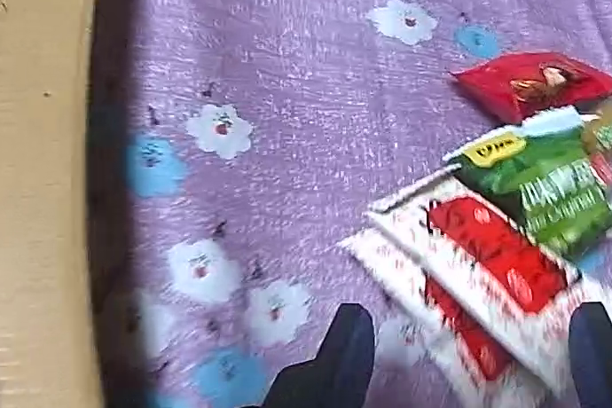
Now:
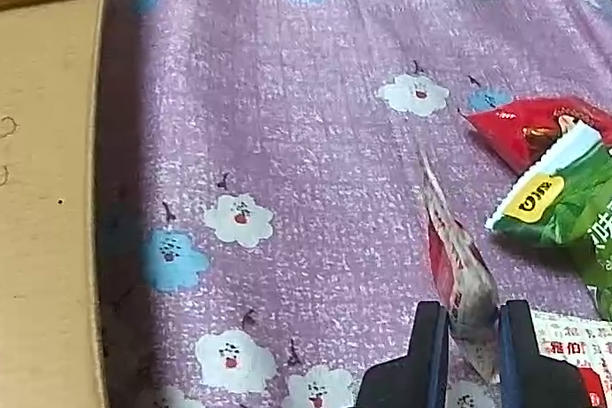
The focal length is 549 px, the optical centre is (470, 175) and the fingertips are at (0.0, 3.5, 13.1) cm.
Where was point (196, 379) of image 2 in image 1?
[166, 285]
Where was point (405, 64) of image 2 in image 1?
out of view
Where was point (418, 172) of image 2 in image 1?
[395, 101]
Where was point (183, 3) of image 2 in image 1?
out of view
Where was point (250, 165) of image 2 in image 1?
[236, 75]
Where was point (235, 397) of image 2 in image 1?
[201, 306]
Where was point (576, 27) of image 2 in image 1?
out of view
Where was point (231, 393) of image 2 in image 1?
[198, 302]
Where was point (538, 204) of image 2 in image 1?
[494, 153]
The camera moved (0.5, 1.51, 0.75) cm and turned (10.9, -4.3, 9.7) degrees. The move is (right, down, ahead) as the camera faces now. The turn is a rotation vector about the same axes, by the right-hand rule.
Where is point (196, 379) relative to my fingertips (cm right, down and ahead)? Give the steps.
Same point in image 1: (166, 285)
Lens distortion: too large to triangulate
Depth ≈ 11.8 cm
Right of the camera ≈ -6.8 cm
Down from the camera ≈ 5.1 cm
Offset = (right, down, depth) - fingertips = (-6.8, 5.1, 11.8) - (0.0, 3.5, 13.1) = (-6.8, 1.6, -1.3) cm
If I closed now, would that point be between the fingertips? no
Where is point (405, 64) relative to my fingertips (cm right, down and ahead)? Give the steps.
Same point in image 1: out of view, so can't triangulate
Depth ≈ 22.2 cm
Right of the camera = (x - centre x) * depth / focal length = (405 - 470) * 22.2 / 549 = -2.6 cm
Down from the camera = (y - centre y) * depth / focal length = (64 - 175) * 22.2 / 549 = -4.5 cm
Offset = (right, down, depth) - fingertips = (-2.6, -4.5, 22.2) - (0.0, 3.5, 13.1) = (-2.6, -8.0, 9.1) cm
If I closed now, would that point be between the fingertips? no
